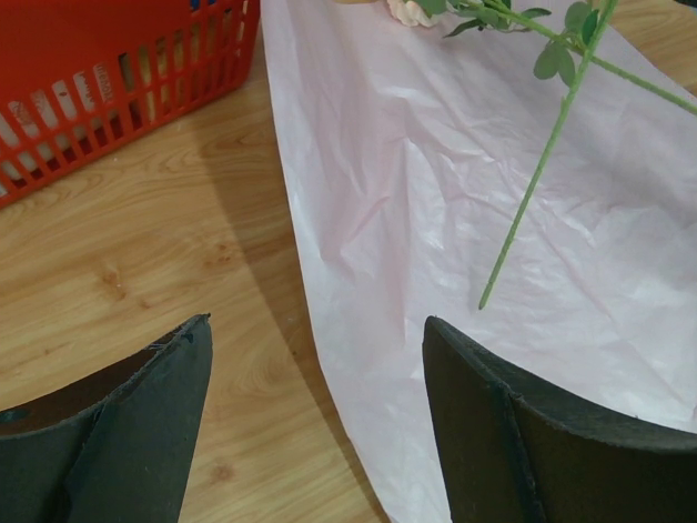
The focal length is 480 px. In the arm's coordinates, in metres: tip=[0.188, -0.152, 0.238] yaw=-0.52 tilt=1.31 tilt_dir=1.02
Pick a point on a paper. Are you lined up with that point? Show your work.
Paper: at (634, 311)
Spot straight below the gripper: (280, 415)
Gap right in the picture ≈ 0.315 m
Gap up in the picture ≈ 0.098 m
Picture right, in the arm's axes = (cos(yaw), sin(yaw)) = (cos(-0.52), sin(-0.52)) = (0.868, -0.497)
Picture up, in the arm's axes = (-sin(yaw), cos(yaw)) = (0.497, 0.868)
Move = gap right * picture right + gap up * picture up = 0.315 * (0.868, -0.497) + 0.098 * (0.497, 0.868) = (0.322, -0.071) m
Target = tip + move = (0.188, -0.152) + (0.322, -0.071) = (0.510, -0.223) m
Length of the move = sqrt(0.322^2 + (-0.071)^2) = 0.330 m
Lined up (within 0.02 m)? 0.330 >= 0.02, so no
